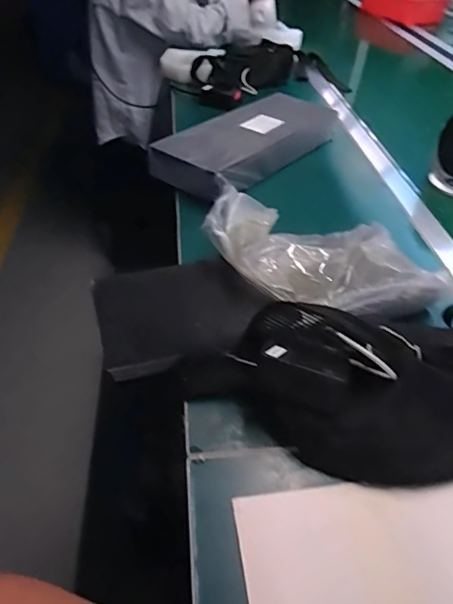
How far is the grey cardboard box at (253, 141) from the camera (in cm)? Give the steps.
Opposite edges: (162, 181), (333, 111)
Real size ≈ 31.9 cm
Apparent size = sqrt((333 - 162)^2 + (181 - 111)^2) = 185 px
Focal length ≈ 460 px
Depth = focal length * real size / apparent size = 460 * 31.9 / 185 = 79.3 cm
